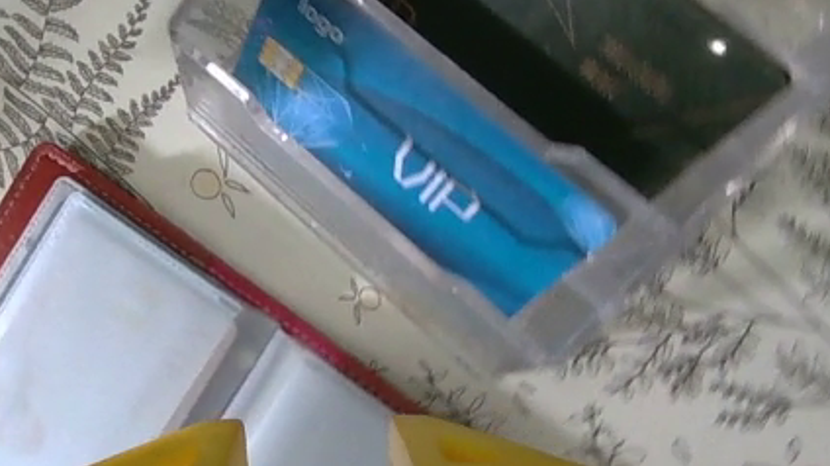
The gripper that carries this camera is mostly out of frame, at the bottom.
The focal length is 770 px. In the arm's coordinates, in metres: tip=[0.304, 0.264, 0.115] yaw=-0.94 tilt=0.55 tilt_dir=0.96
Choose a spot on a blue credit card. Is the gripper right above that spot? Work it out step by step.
Blue credit card: pixel (431, 175)
Going straight down, the gripper lands at: (393, 333)
Error right in the picture ≈ 0.012 m
Error up in the picture ≈ 0.038 m
Picture right, in the arm's axes = (cos(yaw), sin(yaw)) = (cos(-0.94), sin(-0.94)) = (0.590, -0.808)
Picture up, in the arm's axes = (-sin(yaw), cos(yaw)) = (0.808, 0.590)
Move = error right × picture right + error up × picture up = 0.012 × (0.590, -0.808) + 0.038 × (0.808, 0.590) = (0.038, 0.013) m
Goal = tip + move = (0.304, 0.264) + (0.038, 0.013) = (0.342, 0.277) m
Length of the move = √(0.038² + 0.013²) = 0.040 m
Lined up (within 0.02 m)? 0.040 ≥ 0.02, so no
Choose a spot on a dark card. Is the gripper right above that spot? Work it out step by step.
Dark card: pixel (558, 18)
Going straight down, the gripper lands at: (393, 333)
Error right in the picture ≈ 0.036 m
Error up in the picture ≈ 0.065 m
Picture right, in the arm's axes = (cos(yaw), sin(yaw)) = (cos(-0.94), sin(-0.94)) = (0.590, -0.808)
Picture up, in the arm's axes = (-sin(yaw), cos(yaw)) = (0.808, 0.590)
Move = error right × picture right + error up × picture up = 0.036 × (0.590, -0.808) + 0.065 × (0.808, 0.590) = (0.074, 0.009) m
Goal = tip + move = (0.304, 0.264) + (0.074, 0.009) = (0.378, 0.273) m
Length of the move = √(0.074² + 0.009²) = 0.075 m
Lined up (within 0.02 m)? 0.075 ≥ 0.02, so no
